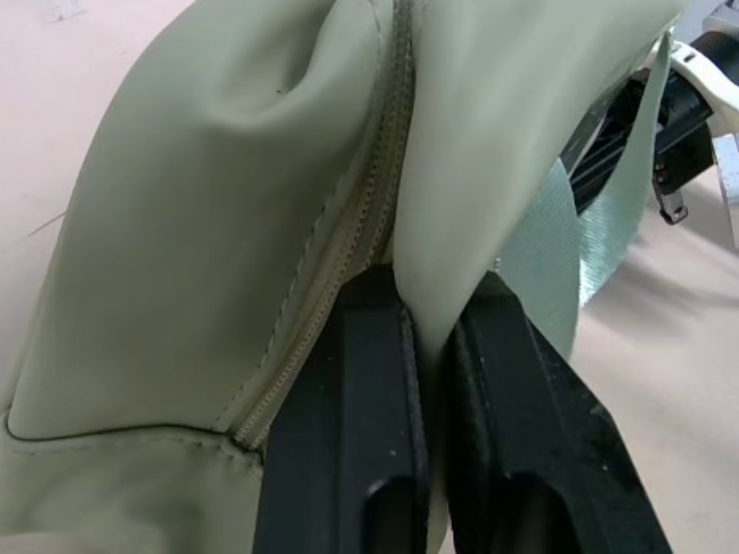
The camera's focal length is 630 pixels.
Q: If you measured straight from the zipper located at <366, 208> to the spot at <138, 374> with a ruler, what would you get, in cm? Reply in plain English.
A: roughly 4.8 cm
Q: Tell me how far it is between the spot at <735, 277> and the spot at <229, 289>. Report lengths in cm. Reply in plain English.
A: Roughly 34.8 cm in a straight line.
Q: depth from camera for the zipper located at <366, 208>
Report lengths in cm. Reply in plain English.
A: Depth: 9.3 cm.
